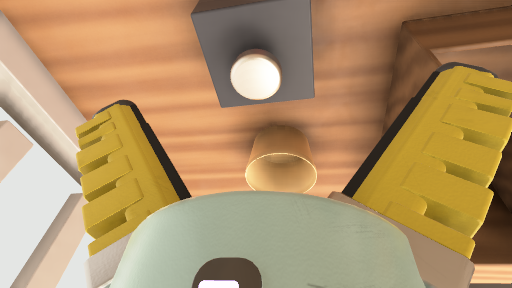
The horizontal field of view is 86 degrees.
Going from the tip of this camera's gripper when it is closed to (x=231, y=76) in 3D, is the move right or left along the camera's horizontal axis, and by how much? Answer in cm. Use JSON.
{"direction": "left", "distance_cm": 2.7}

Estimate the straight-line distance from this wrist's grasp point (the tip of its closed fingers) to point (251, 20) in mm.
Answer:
122

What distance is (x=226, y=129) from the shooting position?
370 millimetres

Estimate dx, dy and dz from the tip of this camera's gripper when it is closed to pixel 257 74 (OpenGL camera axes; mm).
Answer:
(-7, 39, -89)

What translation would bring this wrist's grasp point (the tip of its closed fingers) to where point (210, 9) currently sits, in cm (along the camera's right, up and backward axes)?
(-4.2, 8.7, -9.0)

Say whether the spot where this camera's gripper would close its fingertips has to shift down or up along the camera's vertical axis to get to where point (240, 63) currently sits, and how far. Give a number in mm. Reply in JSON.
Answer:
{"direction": "up", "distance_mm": 46}

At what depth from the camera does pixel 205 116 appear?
1.170ft

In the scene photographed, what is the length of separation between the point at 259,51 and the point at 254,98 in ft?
0.12

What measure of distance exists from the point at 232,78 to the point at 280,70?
0.120ft

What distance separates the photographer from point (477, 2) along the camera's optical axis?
24.3 cm

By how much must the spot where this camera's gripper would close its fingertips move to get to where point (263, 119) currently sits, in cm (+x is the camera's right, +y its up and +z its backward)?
(0.1, 1.8, -23.6)

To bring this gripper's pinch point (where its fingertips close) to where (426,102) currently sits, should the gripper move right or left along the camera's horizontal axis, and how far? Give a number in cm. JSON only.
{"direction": "right", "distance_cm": 4.2}

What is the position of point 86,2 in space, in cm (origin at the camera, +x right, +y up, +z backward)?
(-16.3, 13.6, -26.6)

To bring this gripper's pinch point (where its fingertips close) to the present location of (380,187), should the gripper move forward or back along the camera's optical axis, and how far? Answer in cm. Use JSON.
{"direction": "back", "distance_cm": 5.4}

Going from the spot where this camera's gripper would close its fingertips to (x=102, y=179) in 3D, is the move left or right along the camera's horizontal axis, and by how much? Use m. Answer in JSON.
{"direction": "left", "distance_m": 0.053}

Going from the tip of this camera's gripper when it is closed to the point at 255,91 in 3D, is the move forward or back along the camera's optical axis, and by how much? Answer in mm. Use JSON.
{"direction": "forward", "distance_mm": 100}

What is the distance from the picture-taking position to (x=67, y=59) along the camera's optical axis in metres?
0.31

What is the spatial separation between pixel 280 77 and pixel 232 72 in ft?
0.12

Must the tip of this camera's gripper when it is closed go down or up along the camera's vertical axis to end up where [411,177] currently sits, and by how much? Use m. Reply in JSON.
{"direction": "down", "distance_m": 0.021}

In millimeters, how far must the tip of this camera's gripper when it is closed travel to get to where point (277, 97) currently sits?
142
